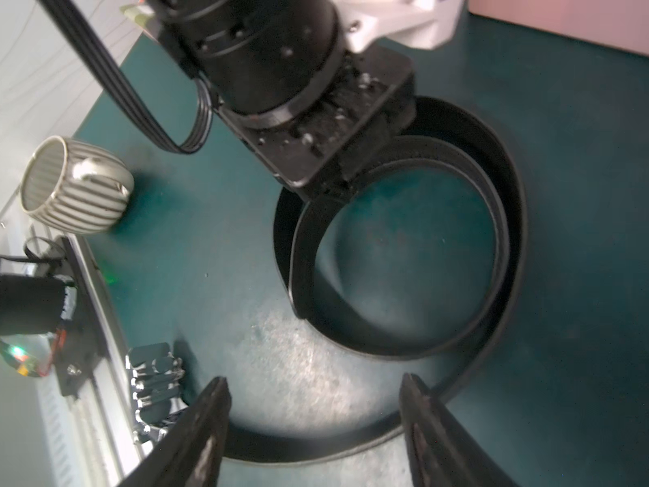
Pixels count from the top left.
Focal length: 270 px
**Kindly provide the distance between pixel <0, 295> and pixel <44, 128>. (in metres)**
around 0.377 m

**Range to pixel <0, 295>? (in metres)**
around 0.250 m

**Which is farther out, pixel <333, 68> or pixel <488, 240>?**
pixel <488, 240>

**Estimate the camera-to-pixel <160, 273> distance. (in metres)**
around 0.287 m

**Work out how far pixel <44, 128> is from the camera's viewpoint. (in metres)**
around 0.461 m

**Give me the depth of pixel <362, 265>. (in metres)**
around 0.214 m

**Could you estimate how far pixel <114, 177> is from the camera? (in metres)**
around 0.294 m

